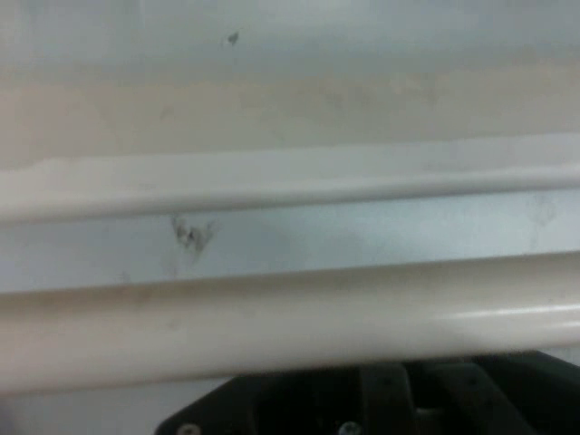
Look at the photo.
Camera-to-surface at column 8, row 411 range? Use a full sentence. The surface at column 8, row 411 appears at a camera distance of 220 mm.
Which is nearer to us in this shot, the surface at column 138, row 406 or the surface at column 53, row 358? Use a full sentence. In the comparison between the surface at column 138, row 406 and the surface at column 53, row 358, the closer to the camera is the surface at column 53, row 358.
What is the distance between the camera and the surface at column 33, row 413? Use a full sentence. In camera coordinates, the surface at column 33, row 413 has a depth of 221 mm.
Straight-line distance, the surface at column 8, row 411 to the surface at column 53, row 358? Use a full sentence. The direct distance between the surface at column 8, row 411 and the surface at column 53, row 358 works out to 125 mm.
The surface at column 143, row 260 from the surface at column 24, row 402, distance? Use a full sentence. The surface at column 143, row 260 and the surface at column 24, row 402 are 72 mm apart.
